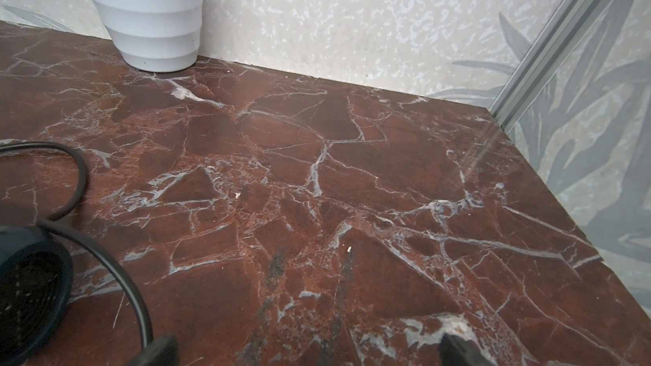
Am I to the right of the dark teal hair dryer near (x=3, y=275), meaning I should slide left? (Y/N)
Y
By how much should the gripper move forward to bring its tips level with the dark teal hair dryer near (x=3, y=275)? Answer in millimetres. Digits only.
24
